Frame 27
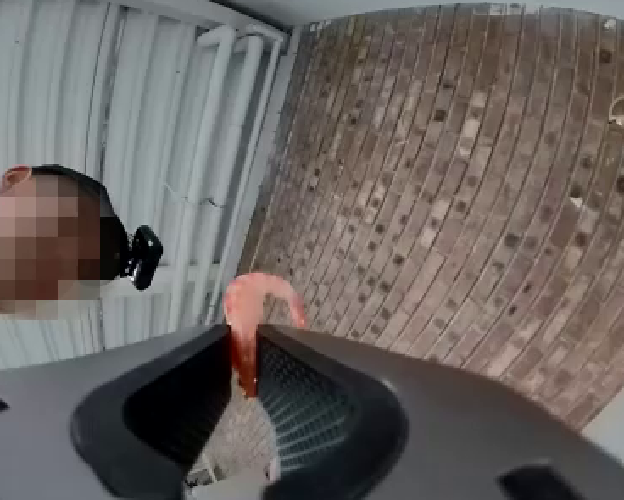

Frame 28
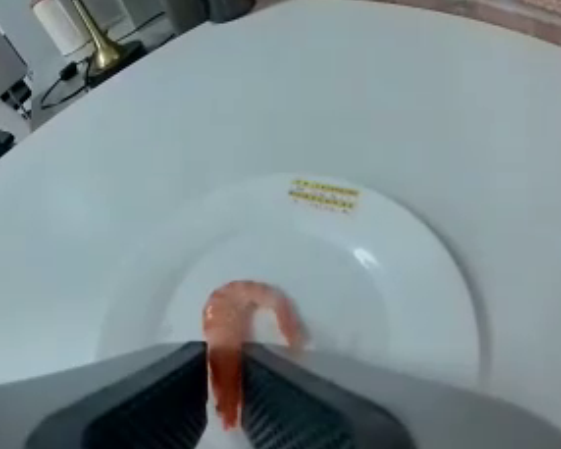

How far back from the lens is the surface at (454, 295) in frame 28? 10 centimeters
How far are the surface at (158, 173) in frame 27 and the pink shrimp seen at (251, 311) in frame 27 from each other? 168 centimeters
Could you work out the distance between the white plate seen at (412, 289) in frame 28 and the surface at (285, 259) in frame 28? 5 centimeters
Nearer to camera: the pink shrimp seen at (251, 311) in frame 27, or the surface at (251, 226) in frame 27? the pink shrimp seen at (251, 311) in frame 27
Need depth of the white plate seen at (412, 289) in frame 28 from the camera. 11 centimeters
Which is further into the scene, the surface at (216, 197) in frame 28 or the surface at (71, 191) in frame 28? the surface at (71, 191) in frame 28
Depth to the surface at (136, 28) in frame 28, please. 57 centimeters
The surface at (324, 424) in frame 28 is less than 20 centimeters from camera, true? yes
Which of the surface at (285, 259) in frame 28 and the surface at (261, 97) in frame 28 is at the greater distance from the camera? the surface at (261, 97) in frame 28
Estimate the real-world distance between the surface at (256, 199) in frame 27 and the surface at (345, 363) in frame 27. 159 centimeters
